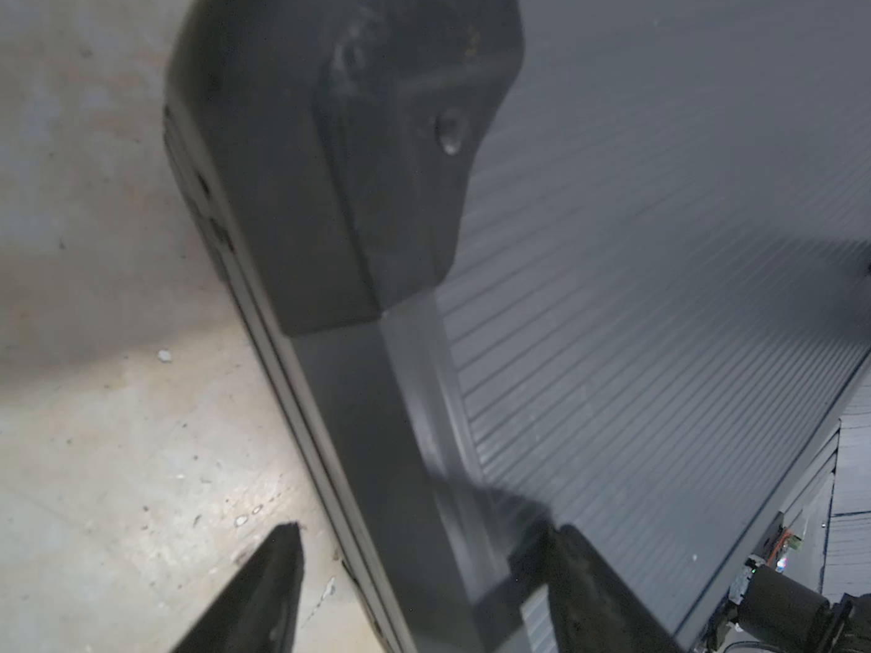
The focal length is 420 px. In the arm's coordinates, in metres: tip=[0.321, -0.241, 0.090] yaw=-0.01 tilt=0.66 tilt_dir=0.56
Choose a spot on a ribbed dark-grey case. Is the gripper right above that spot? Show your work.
Ribbed dark-grey case: pixel (671, 230)
Going straight down, the gripper lands at: (297, 410)
Gap right in the image ≈ 0.066 m
Gap up in the image ≈ 0.062 m
Image right, in the arm's axes = (cos(yaw), sin(yaw)) = (cos(-0.01), sin(-0.01)) = (1.000, -0.010)
Image up, in the arm's axes = (-sin(yaw), cos(yaw)) = (0.010, 1.000)
Move = gap right × image right + gap up × image up = 0.066 × (1.000, -0.010) + 0.062 × (0.010, 1.000) = (0.067, 0.061) m
Goal = tip + move = (0.321, -0.241) + (0.067, 0.061) = (0.388, -0.180) m
Length of the move = √(0.067² + 0.061²) = 0.091 m
Lined up (within 0.02 m)? 0.091 ≥ 0.02, so no
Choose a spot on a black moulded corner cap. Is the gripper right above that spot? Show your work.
Black moulded corner cap: pixel (335, 120)
Going straight down, the gripper lands at: (297, 410)
Gap right in the image ≈ -0.026 m, ignoring height (the point only appears right of the landing spot because of the viewpoint)
Gap up in the image ≈ 0.075 m
Image right, in the arm's axes = (cos(yaw), sin(yaw)) = (cos(-0.01), sin(-0.01)) = (1.000, -0.010)
Image up, in the arm's axes = (-sin(yaw), cos(yaw)) = (0.010, 1.000)
Move = gap right × image right + gap up × image up = -0.026 × (1.000, -0.010) + 0.075 × (0.010, 1.000) = (-0.025, 0.075) m
Goal = tip + move = (0.321, -0.241) + (-0.025, 0.075) = (0.296, -0.166) m
Length of the move = √((-0.025)² + 0.075²) = 0.079 m
Lined up (within 0.02 m)? 0.079 ≥ 0.02, so no
